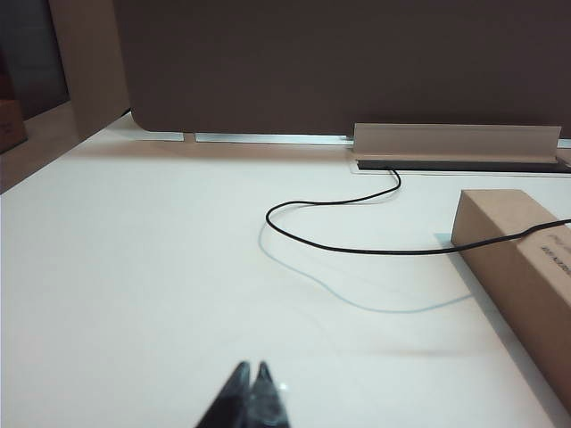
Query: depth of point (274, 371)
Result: 29.9 centimetres
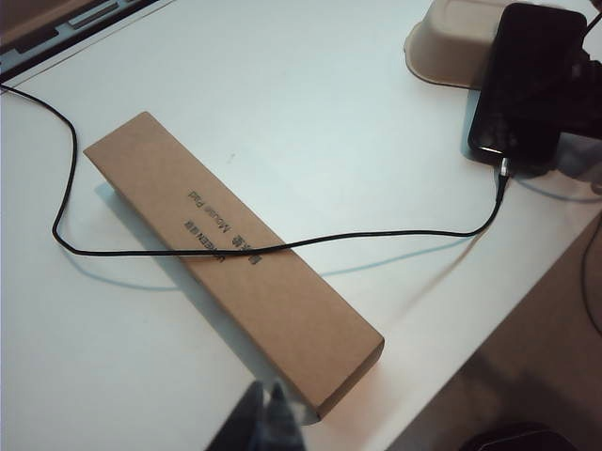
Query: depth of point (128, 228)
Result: 40.7 centimetres
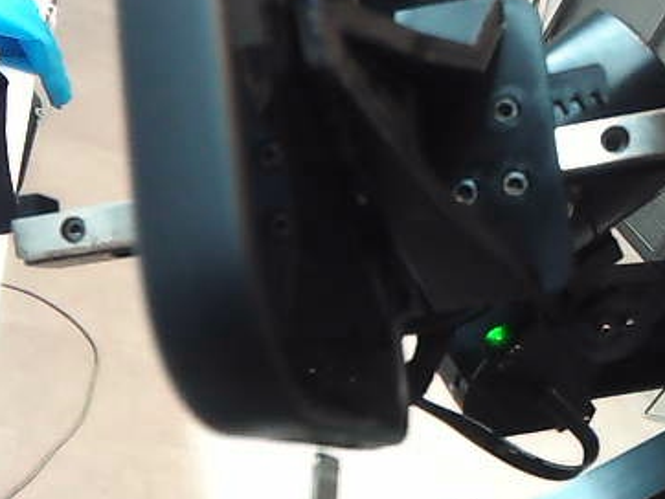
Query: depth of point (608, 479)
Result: 40.0 centimetres
